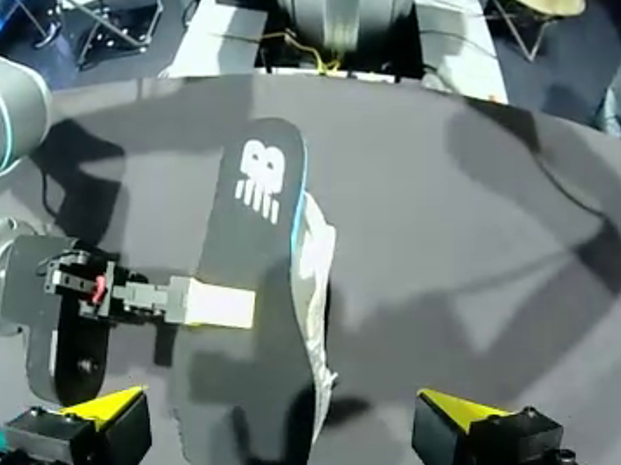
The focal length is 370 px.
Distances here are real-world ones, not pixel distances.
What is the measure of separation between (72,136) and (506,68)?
5.678 ft

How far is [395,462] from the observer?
1.174 ft

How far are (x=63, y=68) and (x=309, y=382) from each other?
7.192 feet

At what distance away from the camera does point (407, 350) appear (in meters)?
0.40

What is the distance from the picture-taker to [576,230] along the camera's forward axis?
43.9cm

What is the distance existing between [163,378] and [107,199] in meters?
0.26

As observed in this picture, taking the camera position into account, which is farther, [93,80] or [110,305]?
[93,80]

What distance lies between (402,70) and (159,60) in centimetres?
123.1

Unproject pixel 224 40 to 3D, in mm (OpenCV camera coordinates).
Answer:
(-214, -495, 837)

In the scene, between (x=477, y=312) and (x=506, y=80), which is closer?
(x=477, y=312)

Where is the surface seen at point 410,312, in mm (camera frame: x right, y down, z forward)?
(118, 92, 413)

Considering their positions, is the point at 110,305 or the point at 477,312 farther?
the point at 477,312

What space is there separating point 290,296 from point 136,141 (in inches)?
16.22

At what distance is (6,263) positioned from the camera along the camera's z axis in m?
0.20

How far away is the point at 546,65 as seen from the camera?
146.3cm

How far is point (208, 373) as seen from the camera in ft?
0.67

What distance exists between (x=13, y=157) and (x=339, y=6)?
0.67 m

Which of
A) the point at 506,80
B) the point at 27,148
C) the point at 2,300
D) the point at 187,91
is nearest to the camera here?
the point at 2,300

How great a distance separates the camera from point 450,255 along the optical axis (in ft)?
1.42

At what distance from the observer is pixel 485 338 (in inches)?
15.74

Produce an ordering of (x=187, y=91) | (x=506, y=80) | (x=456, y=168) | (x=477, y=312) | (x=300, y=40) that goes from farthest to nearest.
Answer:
(x=506, y=80) → (x=300, y=40) → (x=187, y=91) → (x=456, y=168) → (x=477, y=312)

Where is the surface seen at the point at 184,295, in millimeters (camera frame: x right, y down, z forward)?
(-71, 35, 198)

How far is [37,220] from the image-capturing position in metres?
0.46
